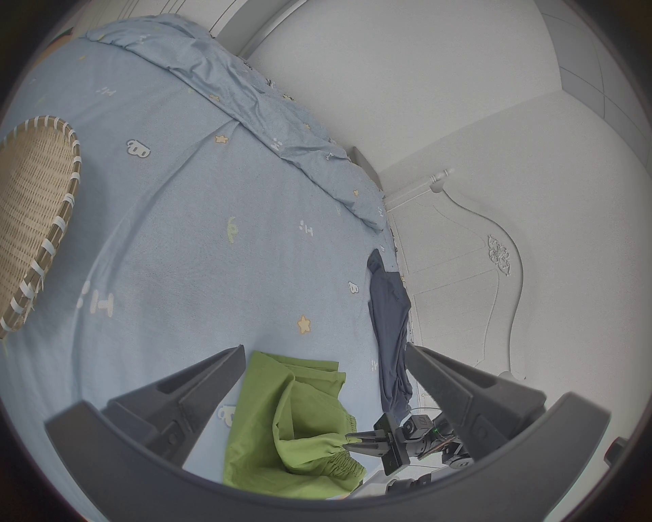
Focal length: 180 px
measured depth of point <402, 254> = 108 cm
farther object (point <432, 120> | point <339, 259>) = Point <432, 120>
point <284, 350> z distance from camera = 29 cm
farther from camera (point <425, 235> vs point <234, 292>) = Point <425, 235>
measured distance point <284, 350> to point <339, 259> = 31 cm
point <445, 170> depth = 106 cm
